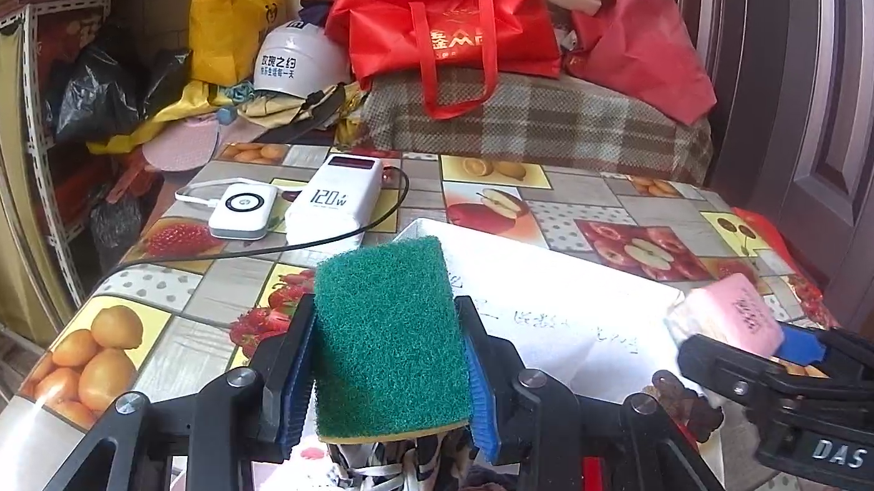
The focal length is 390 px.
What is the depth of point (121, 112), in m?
0.656
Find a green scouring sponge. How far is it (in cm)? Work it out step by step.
Location: (389, 343)
Edge pixels: (318, 347), (462, 333)
Span in pixels = √((462 - 318)² + (347 - 333)²) = 145 px
Real span ≈ 3.8 cm
Distance = focal length · real span / span in pixels = 390 · 3.8 / 145 = 10.2 cm
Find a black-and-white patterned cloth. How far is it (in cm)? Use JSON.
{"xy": [389, 482], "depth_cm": 9.7}
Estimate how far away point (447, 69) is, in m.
0.599
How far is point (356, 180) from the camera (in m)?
0.392
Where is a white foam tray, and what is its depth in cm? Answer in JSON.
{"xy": [544, 281], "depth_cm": 29.1}
